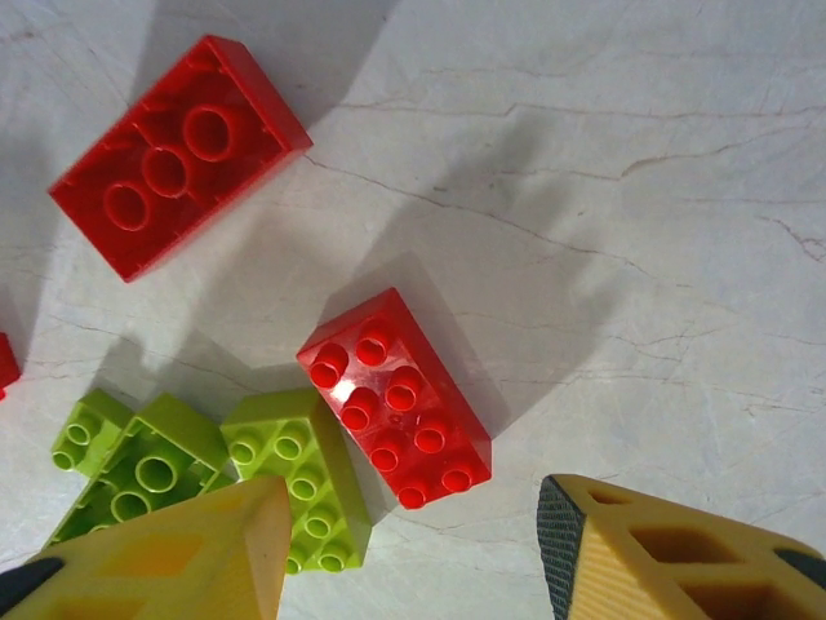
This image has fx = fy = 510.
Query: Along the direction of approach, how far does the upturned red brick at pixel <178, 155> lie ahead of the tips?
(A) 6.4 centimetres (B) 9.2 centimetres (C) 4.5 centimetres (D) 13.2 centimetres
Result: A
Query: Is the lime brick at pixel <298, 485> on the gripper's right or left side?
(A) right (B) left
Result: B
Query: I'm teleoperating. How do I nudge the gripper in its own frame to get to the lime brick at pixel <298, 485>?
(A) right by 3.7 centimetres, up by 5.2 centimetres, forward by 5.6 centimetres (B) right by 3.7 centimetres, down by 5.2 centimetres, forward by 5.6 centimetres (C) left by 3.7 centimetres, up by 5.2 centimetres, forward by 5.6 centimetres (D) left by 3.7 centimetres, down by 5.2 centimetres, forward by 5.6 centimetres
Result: D
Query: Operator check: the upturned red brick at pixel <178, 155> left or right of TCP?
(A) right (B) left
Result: B
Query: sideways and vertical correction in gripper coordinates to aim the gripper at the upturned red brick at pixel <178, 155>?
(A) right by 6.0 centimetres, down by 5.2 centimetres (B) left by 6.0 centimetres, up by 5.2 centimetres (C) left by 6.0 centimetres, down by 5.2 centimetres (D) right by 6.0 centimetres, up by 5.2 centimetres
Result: B
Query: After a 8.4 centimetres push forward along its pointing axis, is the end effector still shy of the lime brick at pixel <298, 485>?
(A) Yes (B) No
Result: B
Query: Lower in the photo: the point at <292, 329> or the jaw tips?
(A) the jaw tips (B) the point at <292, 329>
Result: A
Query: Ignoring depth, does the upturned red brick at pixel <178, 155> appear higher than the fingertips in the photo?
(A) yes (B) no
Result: A
